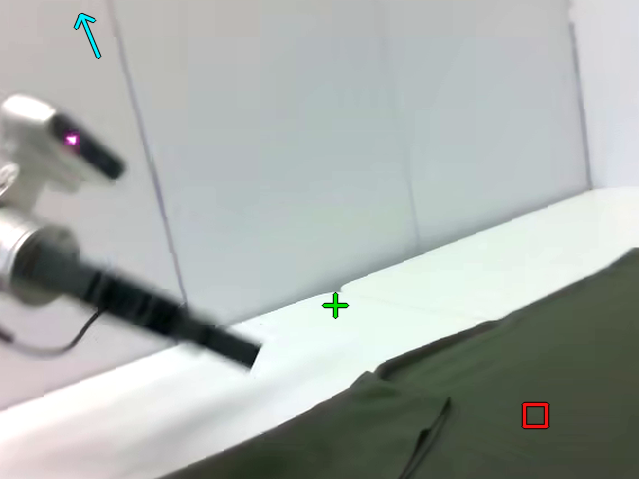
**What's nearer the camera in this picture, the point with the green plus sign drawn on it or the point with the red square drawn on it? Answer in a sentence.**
Of the point with the green plus sign drawn on it and the point with the red square drawn on it, nearest the camera position is the point with the red square drawn on it.

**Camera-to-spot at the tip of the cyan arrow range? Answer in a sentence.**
The estimated depth of the spot at the tip of the cyan arrow from the camera is 0.789 meters.

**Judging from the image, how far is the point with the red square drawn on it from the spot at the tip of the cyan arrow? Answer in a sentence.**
The estimated distance from the spot at the tip of the cyan arrow to the point with the red square drawn on it is 0.647 meters.

